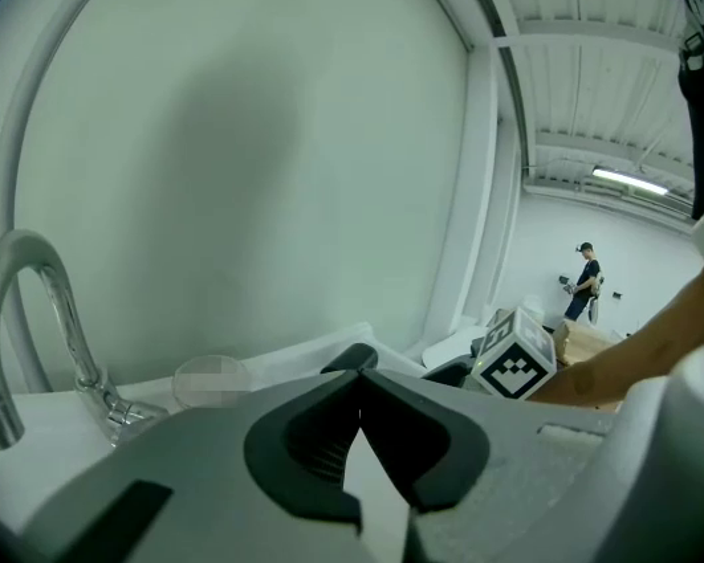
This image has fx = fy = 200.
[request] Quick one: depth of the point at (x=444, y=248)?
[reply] Around 114.0 cm
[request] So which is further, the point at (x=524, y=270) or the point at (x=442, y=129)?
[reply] The point at (x=524, y=270)
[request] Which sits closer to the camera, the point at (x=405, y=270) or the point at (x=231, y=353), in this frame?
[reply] The point at (x=231, y=353)
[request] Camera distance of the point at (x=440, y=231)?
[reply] Around 103.4 cm
